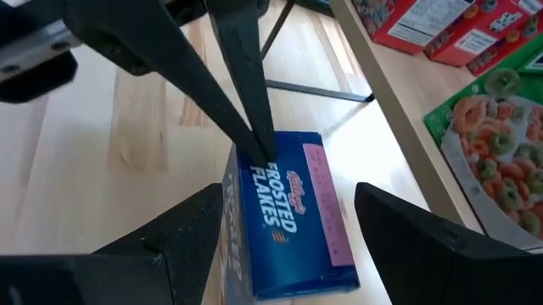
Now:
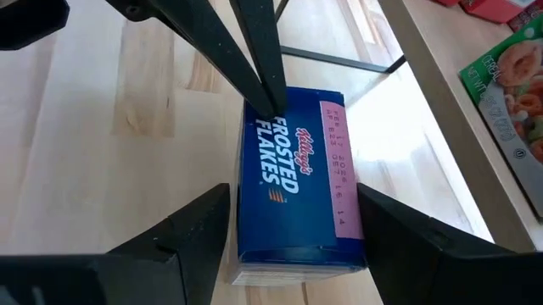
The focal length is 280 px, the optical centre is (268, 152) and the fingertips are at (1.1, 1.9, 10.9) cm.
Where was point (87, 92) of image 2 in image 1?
[83, 128]
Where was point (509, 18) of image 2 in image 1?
[466, 62]
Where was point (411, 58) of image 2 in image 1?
[381, 103]
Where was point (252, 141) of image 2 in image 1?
[250, 187]
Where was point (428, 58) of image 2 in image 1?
[396, 103]
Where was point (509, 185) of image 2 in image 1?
[469, 220]
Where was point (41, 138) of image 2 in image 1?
[37, 175]
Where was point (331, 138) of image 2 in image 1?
[316, 178]
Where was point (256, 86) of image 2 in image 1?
[248, 140]
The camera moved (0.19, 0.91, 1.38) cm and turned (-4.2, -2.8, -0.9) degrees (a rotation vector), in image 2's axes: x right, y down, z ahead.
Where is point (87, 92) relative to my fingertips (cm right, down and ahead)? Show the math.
Match in image 1: (83, 128)
Lens distortion: small
With the camera's turn undone = (83, 128) rotated by (4.2, 2.8, 0.9) degrees = (101, 105)
Disparity in x = 101 - 87 = 14 px
Pixels from centre = 101 - 268 = -167 px
Depth = (focal length × move right - pixels from centre × move ahead) / disparity = (280 × 0.19 - (-167) × 1.38) / 14 = (53.2 - (-230.46)) / 14 = 283.66 / 14 = 20.3 cm
Right of the camera ≈ -13.4 cm
Down from the camera ≈ -4.4 cm
From the fingertips = (right, down, depth) - fingertips = (-13.4, -4.4, 20.3) - (1.1, 1.9, 10.9) = (-14.5, -6.3, 9.4) cm
Would the fingertips close on that exact spot? no
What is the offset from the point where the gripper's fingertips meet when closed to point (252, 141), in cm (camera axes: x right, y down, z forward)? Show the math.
Match in image 1: (250, 187)
Lens distortion: small
With the camera's turn undone = (250, 187) rotated by (4.2, 2.8, 0.9) degrees = (263, 166)
Disparity in y = 166 - 141 = 25 px
Pixels from centre = 166 - 152 = 14 px
Depth = (focal length × move down - pixels from centre × move ahead) / disparity = (280 × 0.91 - 14 × 1.38) / 25 = (254.8 - 19.32) / 25 = 235.48 / 25 = 9.4 cm
Right of the camera = (x - centre x) × depth / focal length = (252 - 268) × 9.4 / 280 = -0.5 cm
Down from the camera = (y - centre y) × depth / focal length = (141 - 152) × 9.4 / 280 = -0.4 cm
From the fingertips = (right, down, depth) - fingertips = (-0.5, -0.4, 9.4) - (1.1, 1.9, 10.9) = (-1.6, -2.3, -1.5) cm
Would the fingertips close on that exact spot? no
